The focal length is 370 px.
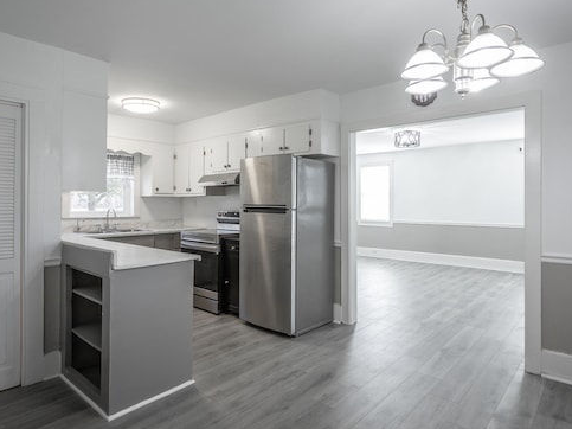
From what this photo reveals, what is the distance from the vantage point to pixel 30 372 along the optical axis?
8.86 feet

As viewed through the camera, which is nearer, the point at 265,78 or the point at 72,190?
the point at 72,190

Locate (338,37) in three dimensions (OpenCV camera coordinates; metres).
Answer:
(0.37, -1.28, 2.67)

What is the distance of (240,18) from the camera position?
2.38m

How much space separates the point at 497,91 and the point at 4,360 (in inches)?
169

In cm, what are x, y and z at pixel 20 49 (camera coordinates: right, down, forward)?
(-192, -120, 259)

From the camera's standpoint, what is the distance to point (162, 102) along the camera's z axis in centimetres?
432

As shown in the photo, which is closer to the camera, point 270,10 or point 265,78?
point 270,10

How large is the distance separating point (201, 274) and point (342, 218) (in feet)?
6.32

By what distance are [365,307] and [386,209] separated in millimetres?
4363

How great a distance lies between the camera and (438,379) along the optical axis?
2870mm

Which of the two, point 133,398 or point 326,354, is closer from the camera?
point 133,398

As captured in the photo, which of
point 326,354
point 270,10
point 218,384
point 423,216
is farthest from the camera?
point 423,216

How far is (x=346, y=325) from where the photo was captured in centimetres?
409

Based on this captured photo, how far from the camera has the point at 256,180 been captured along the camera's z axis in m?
3.95

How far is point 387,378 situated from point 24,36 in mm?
3646

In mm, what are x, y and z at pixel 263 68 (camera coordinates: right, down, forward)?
(-202, -1297, 3253)

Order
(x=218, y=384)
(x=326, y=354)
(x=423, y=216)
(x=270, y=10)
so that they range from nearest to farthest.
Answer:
(x=270, y=10), (x=218, y=384), (x=326, y=354), (x=423, y=216)

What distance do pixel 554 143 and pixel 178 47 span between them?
2987 mm

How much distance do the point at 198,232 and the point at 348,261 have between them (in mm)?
1942

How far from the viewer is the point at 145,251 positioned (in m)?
2.81

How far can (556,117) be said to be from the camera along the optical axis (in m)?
2.90

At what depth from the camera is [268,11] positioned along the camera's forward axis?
229cm
